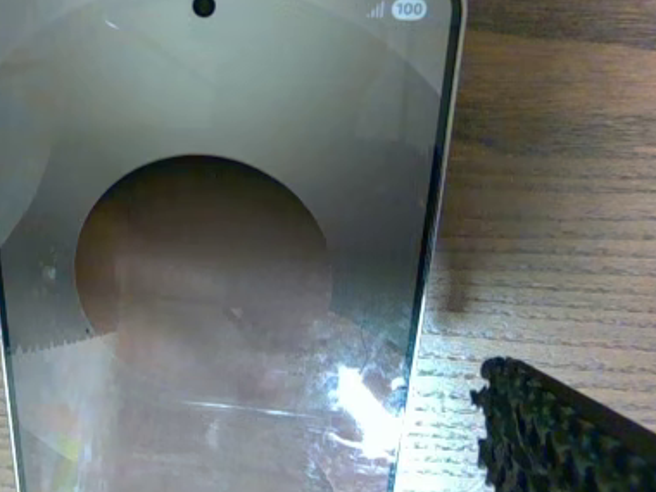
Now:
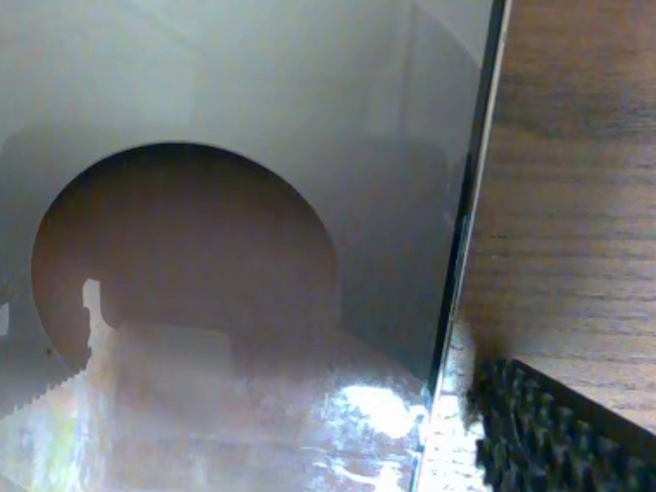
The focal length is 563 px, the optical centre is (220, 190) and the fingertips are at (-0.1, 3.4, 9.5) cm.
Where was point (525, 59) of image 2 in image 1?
[480, 89]
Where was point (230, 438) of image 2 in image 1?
[239, 406]
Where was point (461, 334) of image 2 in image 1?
[436, 320]
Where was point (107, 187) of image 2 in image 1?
[140, 191]
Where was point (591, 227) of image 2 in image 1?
[541, 227]
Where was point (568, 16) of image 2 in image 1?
[514, 54]
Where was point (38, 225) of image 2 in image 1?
[83, 221]
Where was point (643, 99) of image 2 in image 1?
[578, 121]
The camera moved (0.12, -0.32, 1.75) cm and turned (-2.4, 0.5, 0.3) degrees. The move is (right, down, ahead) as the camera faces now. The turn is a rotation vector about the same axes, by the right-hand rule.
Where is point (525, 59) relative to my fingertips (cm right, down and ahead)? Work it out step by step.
In image 1: (480, 89)
Lens distortion: small
Corrected for the turn = (480, 89) rotated by (2.4, -0.5, -0.3) degrees = (476, 64)
Disparity in x = 476 - 525 = -49 px
Pixels from centre = 476 - 220 = 256 px
Depth = (focal length * move right - pixels from centre * move ahead) / disparity = (563 * 0.12 - 256 * 1.75) / (-49) = (67.56 - 448) / (-49) = -380.44 / (-49) = 7.8 cm
Right of the camera = (x - centre x) * depth / focal length = (525 - 220) * 7.8 / 563 = 4.2 cm
Down from the camera = (y - centre y) * depth / focal length = (59 - 190) * 7.8 / 563 = -1.8 cm
From the fingertips = (right, down, depth) - fingertips = (4.2, -1.8, 7.8) - (-0.1, 3.4, 9.5) = (4.3, -5.2, -1.7) cm
Between the fingers? no
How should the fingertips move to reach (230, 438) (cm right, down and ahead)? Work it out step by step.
In image 1: (239, 406)
Lens distortion: small
Corrected for the turn = (239, 406) rotated by (2.4, -0.5, -0.3) degrees = (235, 379)
Disparity in y = 379 - 438 = -59 px
Pixels from centre = 379 - 190 = 189 px
Depth = (focal length * move down - pixels from centre * move ahead) / disparity = (563 * (-0.32) - 189 * 1.75) / (-59) = (-180.16 - 330.75) / (-59) = -510.91 / (-59) = 8.7 cm
Right of the camera = (x - centre x) * depth / focal length = (230 - 220) * 8.7 / 563 = 0.2 cm
Down from the camera = (y - centre y) * depth / focal length = (438 - 190) * 8.7 / 563 = 3.8 cm
From the fingertips = (right, down, depth) - fingertips = (0.2, 3.8, 8.7) - (-0.1, 3.4, 9.5) = (0.3, 0.4, -0.8) cm
Between the fingers? yes
